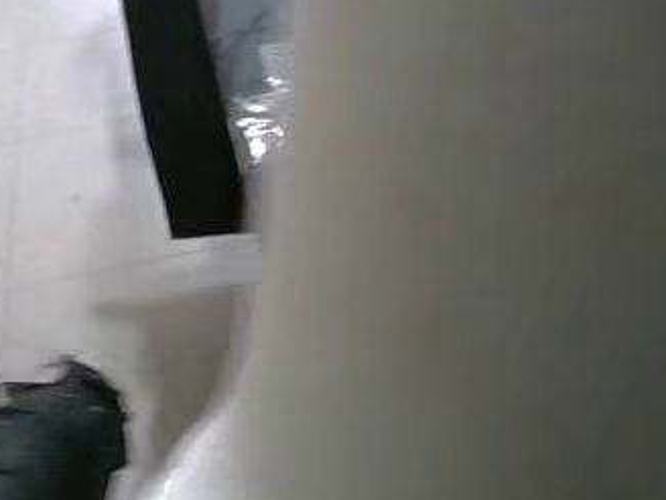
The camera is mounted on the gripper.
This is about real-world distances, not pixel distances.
### Let me check the distance from point (514, 185) to point (453, 98).
roughly 1.0 cm

### Let me check the distance from point (11, 460) to point (516, 72).
roughly 5.9 cm

### Let me check the distance from point (652, 23) to point (634, 212).
roughly 1.6 cm

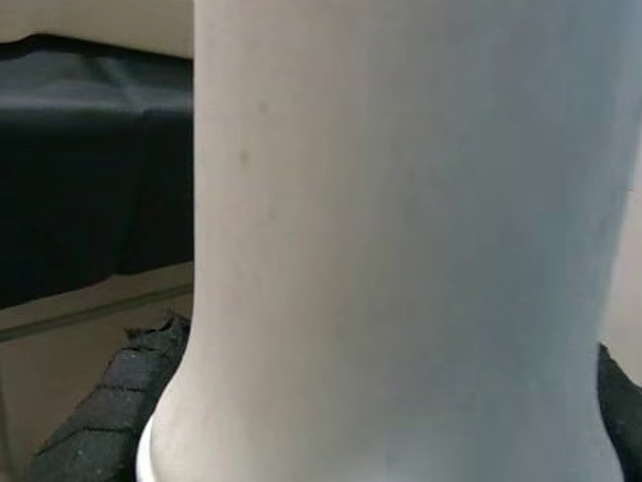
### Let me check the distance from point (62, 89) to point (101, 183).
roughly 4.5 cm

### Let me check the distance from point (115, 409) to point (45, 103).
roughly 22.0 cm

### Let me check the distance from point (151, 70) to point (27, 20).
roughly 6.1 cm

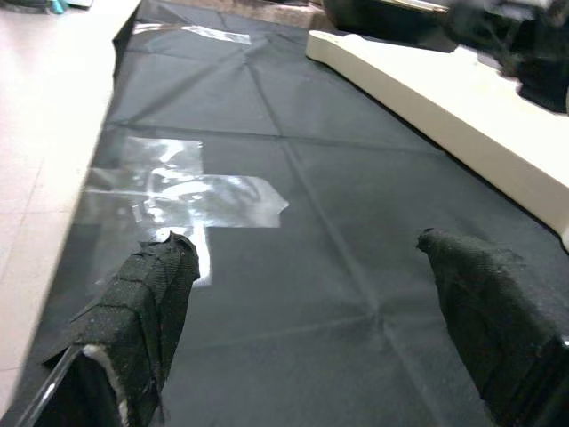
### Let me check the distance from point (330, 373) to point (273, 354).
roughly 2.6 cm

### Let me check the distance from point (94, 323) to point (175, 192).
roughly 18.4 cm

### Let me check the distance from point (277, 325) to point (369, 111).
roughly 35.0 cm

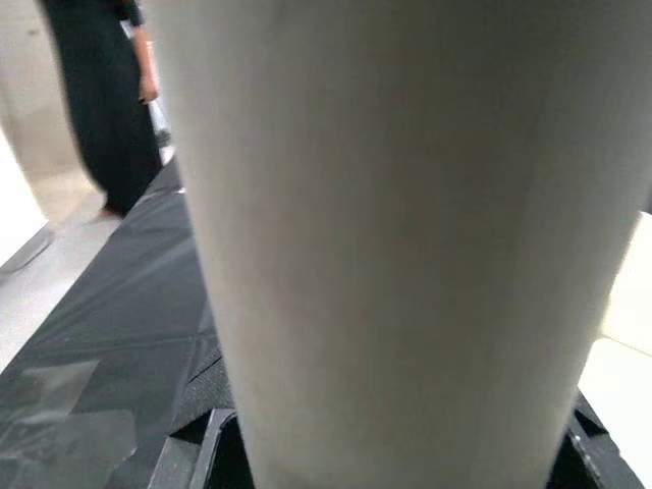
### Let me check the distance from point (486, 94) to point (62, 334).
roughly 45.3 cm

### Let me check the distance from point (134, 295) to point (165, 252).
roughly 9.1 cm

### Let me check the distance from point (221, 444) to point (577, 282).
roughly 5.5 cm

